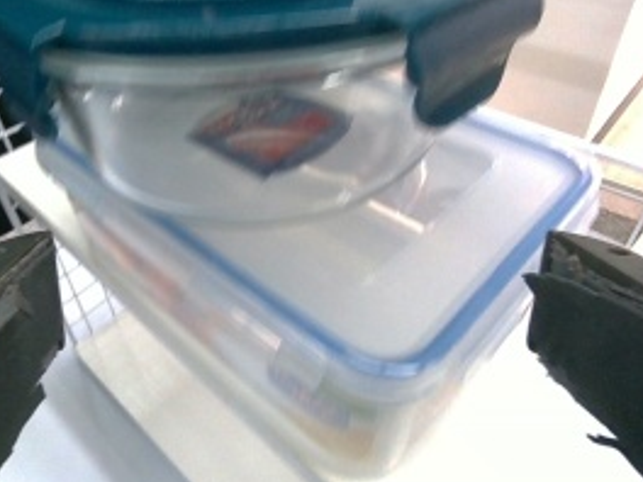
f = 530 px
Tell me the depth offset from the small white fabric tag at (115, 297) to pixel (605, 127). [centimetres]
There isn't a small white fabric tag in this view.
